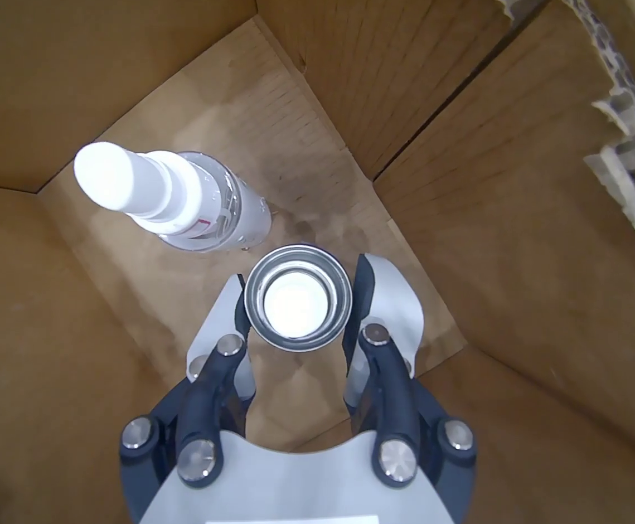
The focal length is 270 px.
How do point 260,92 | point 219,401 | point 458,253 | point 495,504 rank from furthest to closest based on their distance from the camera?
point 260,92 → point 458,253 → point 495,504 → point 219,401

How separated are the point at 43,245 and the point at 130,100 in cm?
12.3

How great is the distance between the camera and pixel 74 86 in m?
0.149

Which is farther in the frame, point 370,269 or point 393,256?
point 393,256

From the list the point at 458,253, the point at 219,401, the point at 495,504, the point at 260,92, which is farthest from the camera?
the point at 260,92

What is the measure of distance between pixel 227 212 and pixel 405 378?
85mm

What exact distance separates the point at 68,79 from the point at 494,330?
0.287 meters

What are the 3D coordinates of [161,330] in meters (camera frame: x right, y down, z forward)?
(-0.121, 0.054, 0.202)

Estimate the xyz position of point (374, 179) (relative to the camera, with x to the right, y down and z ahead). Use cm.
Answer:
(3.7, -5.3, 17.7)

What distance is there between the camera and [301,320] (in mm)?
88

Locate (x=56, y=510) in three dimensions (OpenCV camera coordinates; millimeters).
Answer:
(-118, 113, 104)

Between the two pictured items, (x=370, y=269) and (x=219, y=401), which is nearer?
(x=219, y=401)

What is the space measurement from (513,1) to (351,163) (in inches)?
5.64

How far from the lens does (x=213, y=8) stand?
0.505ft

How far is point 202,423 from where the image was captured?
0.065 metres

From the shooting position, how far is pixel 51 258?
0.594 ft

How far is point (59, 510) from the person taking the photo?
105 mm

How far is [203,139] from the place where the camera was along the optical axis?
0.189 meters

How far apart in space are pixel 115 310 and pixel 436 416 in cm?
23.0

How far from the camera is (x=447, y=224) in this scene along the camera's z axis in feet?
0.411

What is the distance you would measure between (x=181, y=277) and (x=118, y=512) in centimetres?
13.9

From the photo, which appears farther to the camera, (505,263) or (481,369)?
(481,369)

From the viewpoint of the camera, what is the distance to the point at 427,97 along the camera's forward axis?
86 mm
